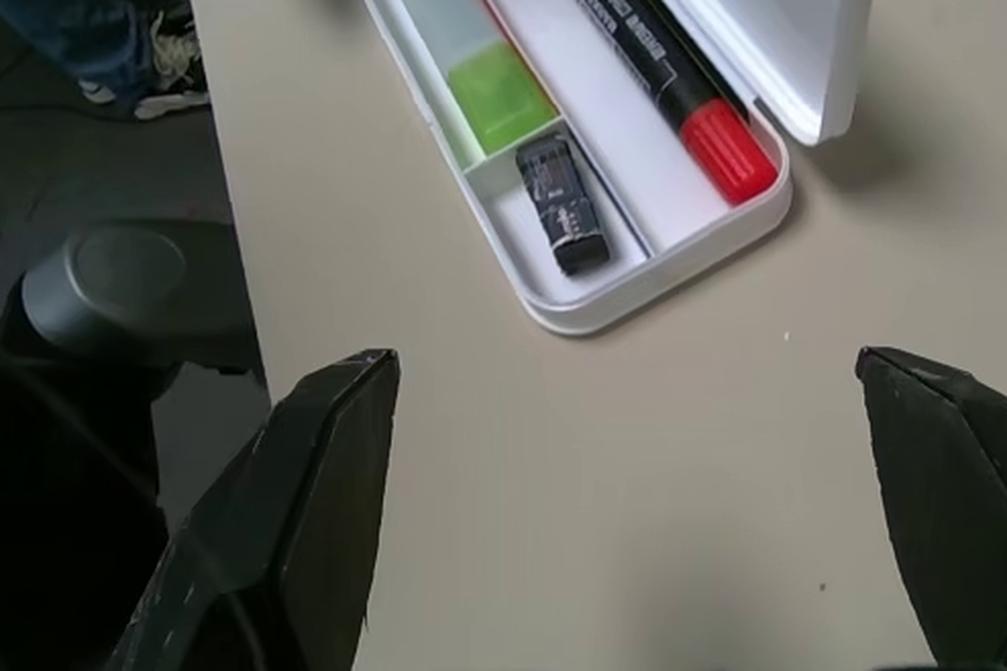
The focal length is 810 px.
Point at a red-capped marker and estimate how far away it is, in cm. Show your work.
Location: (716, 137)
Edge pixels: (643, 82), (686, 50)
Apparent span = sqrt((686 - 643)**2 + (82 - 50)**2) = 54 px
True span ~ 1.6 cm
Distance from the camera = focal length * true span / apparent span = 810 * 1.6 / 54 = 24.0 cm
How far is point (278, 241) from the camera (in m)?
0.27
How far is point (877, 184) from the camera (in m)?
0.23
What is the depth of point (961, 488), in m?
0.09
